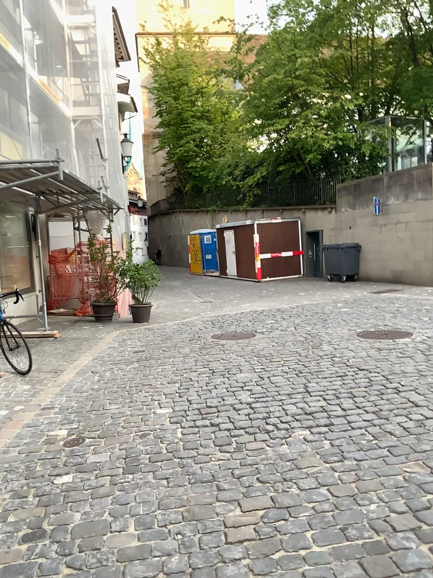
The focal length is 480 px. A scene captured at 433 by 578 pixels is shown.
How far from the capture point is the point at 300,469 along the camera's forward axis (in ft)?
10.0

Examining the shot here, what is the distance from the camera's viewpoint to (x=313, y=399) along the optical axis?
4.33 metres

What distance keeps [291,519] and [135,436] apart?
1.59 m

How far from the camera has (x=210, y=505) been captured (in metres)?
2.71

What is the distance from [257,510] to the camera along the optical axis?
104 inches

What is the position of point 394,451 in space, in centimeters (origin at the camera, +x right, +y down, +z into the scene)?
(118, 109, 320)

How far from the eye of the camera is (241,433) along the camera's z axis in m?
3.68

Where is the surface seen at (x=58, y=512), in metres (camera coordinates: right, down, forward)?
(-0.90, 1.28, 2.74)

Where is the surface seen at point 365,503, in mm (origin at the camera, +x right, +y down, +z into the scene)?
(804, 1173, 2617)

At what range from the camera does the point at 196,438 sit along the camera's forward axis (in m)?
3.64

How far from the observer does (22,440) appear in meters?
3.79

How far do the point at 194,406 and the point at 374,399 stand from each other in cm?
159

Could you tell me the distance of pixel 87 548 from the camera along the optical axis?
241 centimetres

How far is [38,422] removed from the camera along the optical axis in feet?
13.6
